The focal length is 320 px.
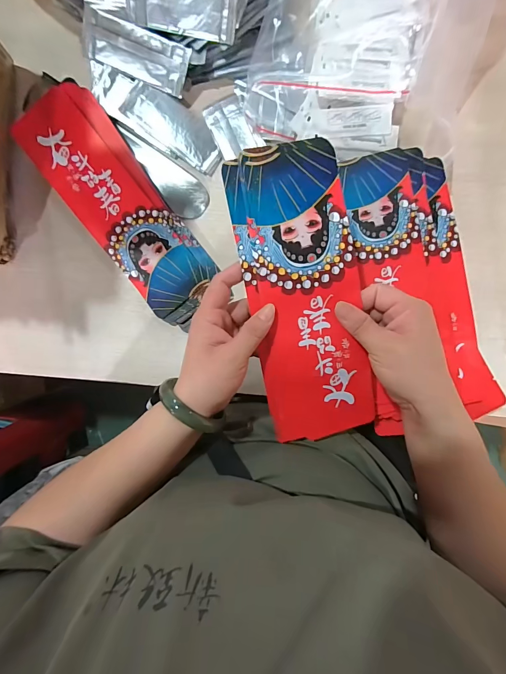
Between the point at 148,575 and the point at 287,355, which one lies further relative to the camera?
the point at 287,355

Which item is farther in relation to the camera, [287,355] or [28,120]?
[28,120]

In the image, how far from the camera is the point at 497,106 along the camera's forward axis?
0.394m

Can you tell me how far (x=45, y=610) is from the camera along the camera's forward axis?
7.84 inches

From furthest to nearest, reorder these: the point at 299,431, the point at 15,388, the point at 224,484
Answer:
1. the point at 15,388
2. the point at 299,431
3. the point at 224,484

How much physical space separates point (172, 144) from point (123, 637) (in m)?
0.446

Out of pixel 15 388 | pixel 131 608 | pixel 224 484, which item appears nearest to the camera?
pixel 131 608

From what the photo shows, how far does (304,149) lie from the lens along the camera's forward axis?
0.272 m

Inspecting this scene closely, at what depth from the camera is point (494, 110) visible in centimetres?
39.5

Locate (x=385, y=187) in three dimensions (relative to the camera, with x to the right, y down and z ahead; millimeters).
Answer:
(147, -166, 358)

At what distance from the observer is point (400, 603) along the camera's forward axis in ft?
0.647

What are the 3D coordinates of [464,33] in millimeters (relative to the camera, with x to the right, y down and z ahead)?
(226, -324, 345)

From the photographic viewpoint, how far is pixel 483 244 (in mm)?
397

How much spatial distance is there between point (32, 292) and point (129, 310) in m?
0.123

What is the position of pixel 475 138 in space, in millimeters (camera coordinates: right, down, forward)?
(274, -245, 398)

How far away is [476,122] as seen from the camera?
395mm

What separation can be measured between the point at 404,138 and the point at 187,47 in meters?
0.275

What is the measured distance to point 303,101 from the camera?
383mm

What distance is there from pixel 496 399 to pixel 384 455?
148mm

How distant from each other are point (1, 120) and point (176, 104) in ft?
0.639

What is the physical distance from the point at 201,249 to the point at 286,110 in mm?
194

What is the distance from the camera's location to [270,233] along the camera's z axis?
28.2 cm
